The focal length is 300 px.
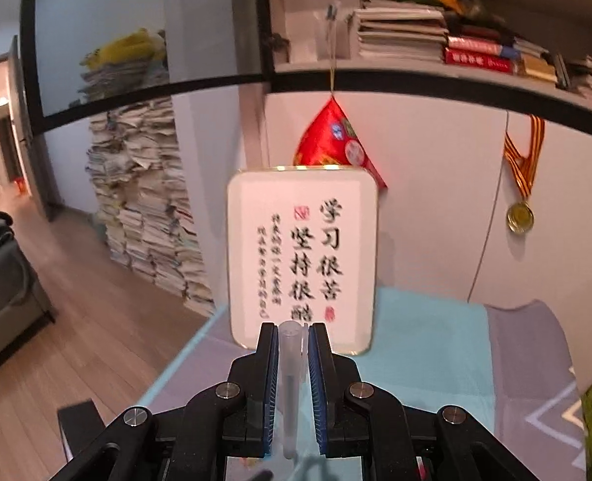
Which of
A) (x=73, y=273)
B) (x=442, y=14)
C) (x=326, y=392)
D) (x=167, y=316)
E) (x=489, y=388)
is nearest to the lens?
(x=326, y=392)

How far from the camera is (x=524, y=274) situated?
1.700 feet

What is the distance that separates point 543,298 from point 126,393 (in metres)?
1.26

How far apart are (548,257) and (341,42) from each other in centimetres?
63.1

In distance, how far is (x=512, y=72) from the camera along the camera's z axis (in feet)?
1.27

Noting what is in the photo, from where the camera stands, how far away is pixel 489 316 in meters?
0.41

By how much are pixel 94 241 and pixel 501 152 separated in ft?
7.42

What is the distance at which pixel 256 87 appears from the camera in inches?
24.07

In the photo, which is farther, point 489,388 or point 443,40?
point 443,40

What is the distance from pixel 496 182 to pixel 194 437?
0.61 m

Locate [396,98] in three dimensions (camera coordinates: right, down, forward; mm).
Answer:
(188, -269, 505)

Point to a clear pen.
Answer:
(290, 390)

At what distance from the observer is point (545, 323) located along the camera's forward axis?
1.214 ft

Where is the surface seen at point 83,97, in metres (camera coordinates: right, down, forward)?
(-0.289, -0.200, 0.308)

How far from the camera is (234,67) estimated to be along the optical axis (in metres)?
0.55

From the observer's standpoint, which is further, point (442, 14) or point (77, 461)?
point (442, 14)

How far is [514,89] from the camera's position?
39.9 centimetres

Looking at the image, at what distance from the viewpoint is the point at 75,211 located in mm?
2353
